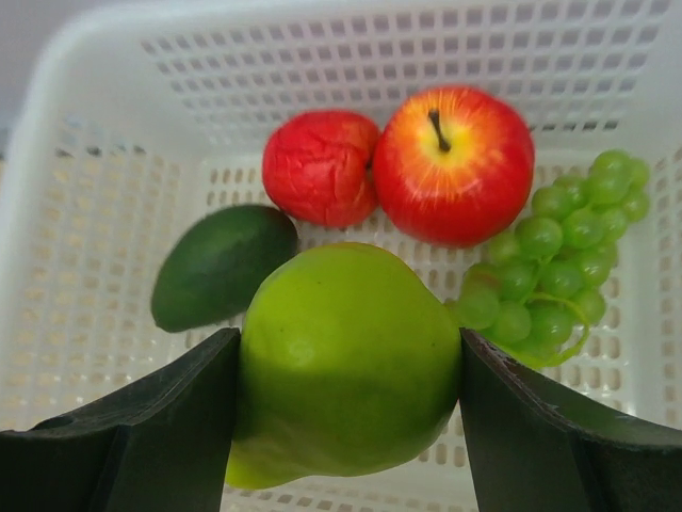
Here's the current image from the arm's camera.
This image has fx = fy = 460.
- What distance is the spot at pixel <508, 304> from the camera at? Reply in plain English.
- In this image, the depth of the spot at pixel <508, 304> is roughly 20.0 centimetres.
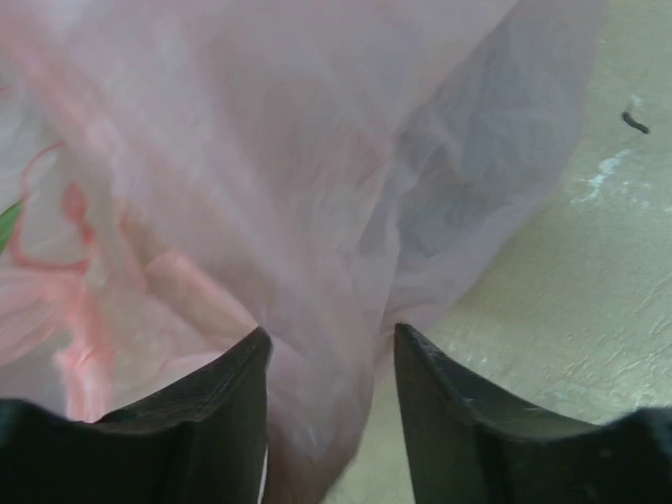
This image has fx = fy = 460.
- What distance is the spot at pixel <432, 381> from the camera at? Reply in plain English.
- In this image, the depth of the spot at pixel <432, 381> is roughly 9.4 centimetres.
